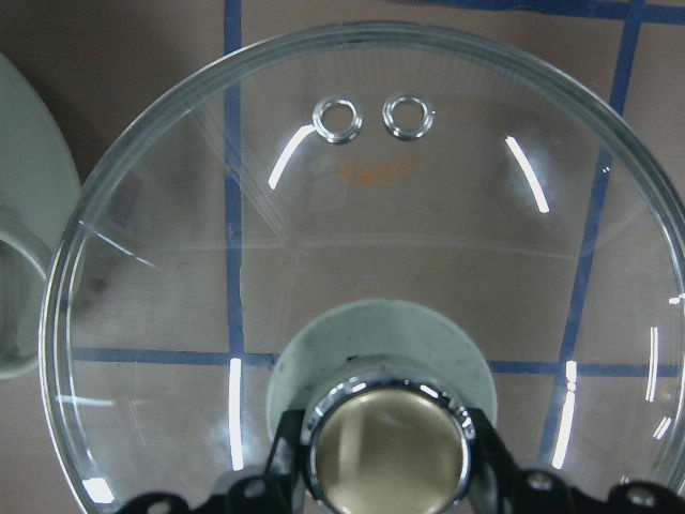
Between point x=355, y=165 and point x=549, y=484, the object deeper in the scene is point x=355, y=165.
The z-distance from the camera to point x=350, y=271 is 13 inches.
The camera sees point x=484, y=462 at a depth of 5 inches.
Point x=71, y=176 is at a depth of 11 inches.
